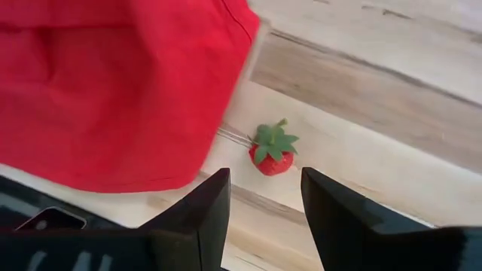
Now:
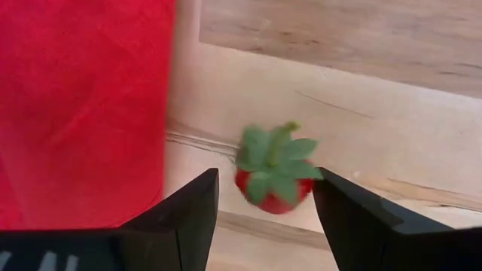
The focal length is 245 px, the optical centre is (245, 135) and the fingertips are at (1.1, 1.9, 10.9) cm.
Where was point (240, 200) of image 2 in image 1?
[248, 169]
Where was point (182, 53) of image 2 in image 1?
[238, 84]
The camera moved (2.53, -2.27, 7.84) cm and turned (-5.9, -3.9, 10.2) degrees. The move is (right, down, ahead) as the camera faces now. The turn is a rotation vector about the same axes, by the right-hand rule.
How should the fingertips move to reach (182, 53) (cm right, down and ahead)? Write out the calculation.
Match in image 1: (238, 84)
Lens distortion: small
With the camera's turn undone = (238, 84) rotated by (5.9, 3.9, -10.2) degrees = (243, 58)
Parallax in x = 243 - 182 = 61 px
Pixels from centre = 243 - 245 = -2 px
Depth = (focal length · move right - pixels from centre · move ahead) / parallax = (245 · 2.53 - (-2) · 7.84) / 61 = (619.85 - (-15.68)) / 61 = 635.53 / 61 = 10.4 cm
Right of the camera = (x - centre x) · depth / focal length = (182 - 245) · 10.4 / 245 = -2.7 cm
Down from the camera = (y - centre y) · depth / focal length = (53 - 135) · 10.4 / 245 = -3.5 cm
From the fingertips = (right, down, depth) - fingertips = (-2.7, -3.5, 10.4) - (1.1, 1.9, 10.9) = (-3.8, -5.4, -0.5) cm
Between the fingers? no
